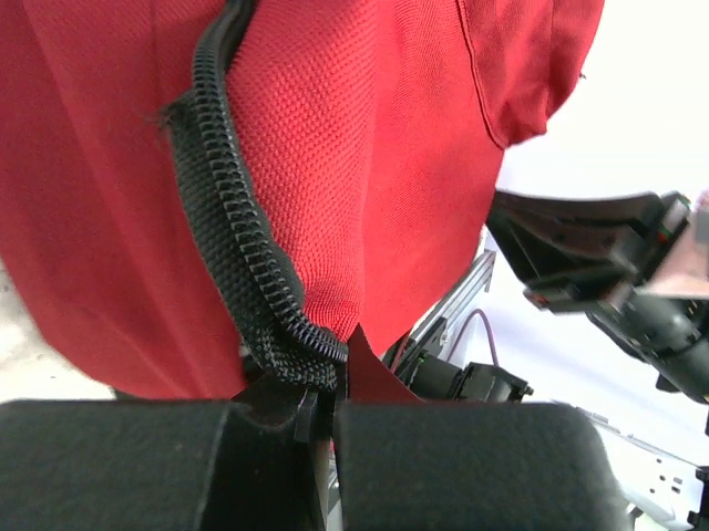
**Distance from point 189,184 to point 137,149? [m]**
0.037

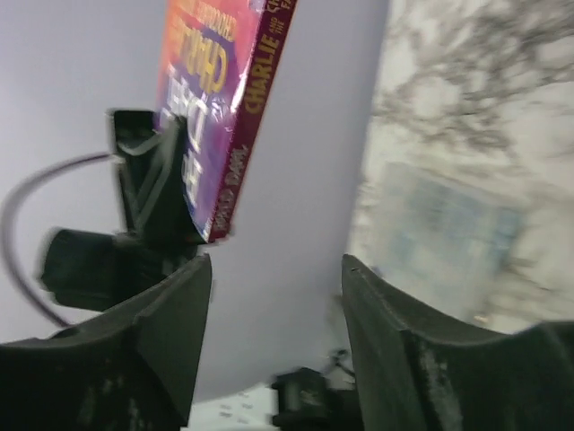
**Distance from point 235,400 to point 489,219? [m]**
0.383

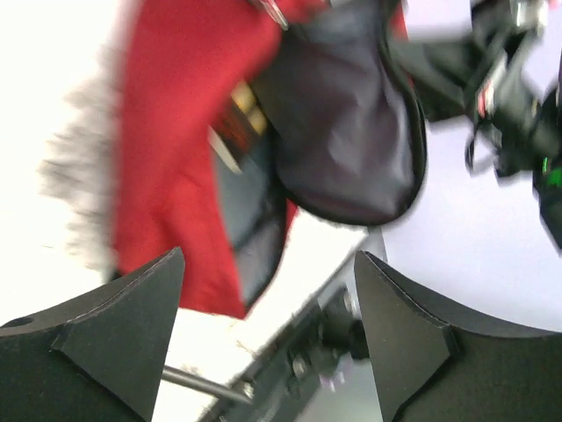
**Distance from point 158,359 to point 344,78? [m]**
0.257

